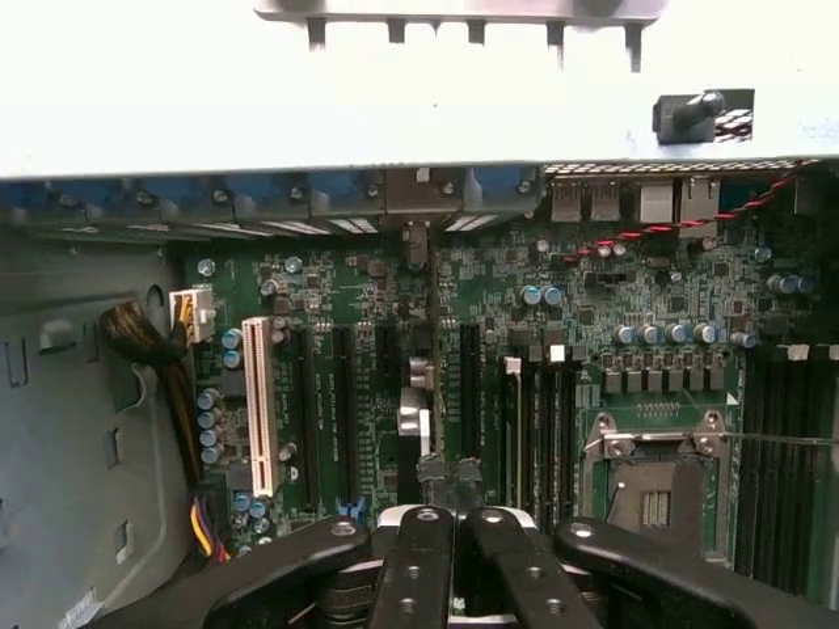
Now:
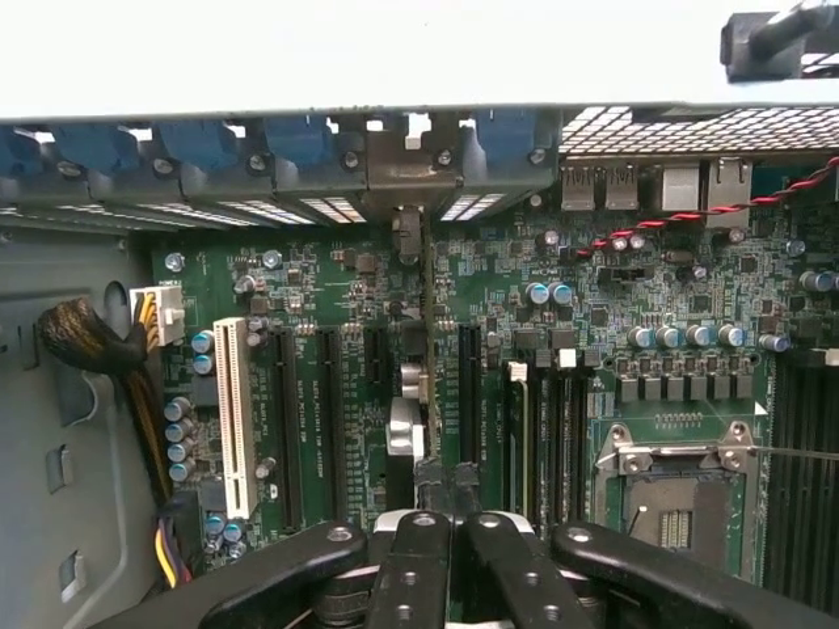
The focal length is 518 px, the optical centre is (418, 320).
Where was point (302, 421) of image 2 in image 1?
[319, 410]
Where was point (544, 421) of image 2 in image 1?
[537, 410]
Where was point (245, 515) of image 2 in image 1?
[269, 494]
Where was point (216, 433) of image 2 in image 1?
[243, 420]
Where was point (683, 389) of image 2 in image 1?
[662, 382]
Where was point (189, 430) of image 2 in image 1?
[218, 418]
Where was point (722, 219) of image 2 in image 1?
[693, 230]
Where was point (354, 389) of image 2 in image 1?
[366, 382]
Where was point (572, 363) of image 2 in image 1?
[561, 358]
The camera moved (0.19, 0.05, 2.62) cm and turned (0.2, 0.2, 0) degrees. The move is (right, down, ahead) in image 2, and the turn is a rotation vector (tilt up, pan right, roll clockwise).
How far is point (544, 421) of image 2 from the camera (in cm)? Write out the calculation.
Match in image 1: (537, 410)
Lens distortion: small
Corrected for the turn = (537, 410) rotated by (-0.2, -0.2, 0) degrees = (535, 412)
Parallax in x = 535 - 544 = -9 px, too small to triangulate
Estimated depth: about 23.1 cm
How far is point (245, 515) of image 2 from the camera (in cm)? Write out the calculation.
Match in image 1: (269, 494)
Lens distortion: small
Corrected for the turn = (269, 494) rotated by (-0.2, -0.2, 0) degrees = (267, 496)
Parallax in x = 267 - 245 = 22 px
Pixels from centre = 267 - 418 = -151 px
Depth = (focal length * move right - pixels from centre * move ahead) / parallax = (518 * 0.19 - (-151) * 2.62) / 22 = (98.42 - (-395.62)) / 22 = 494.04 / 22 = 22.5 cm
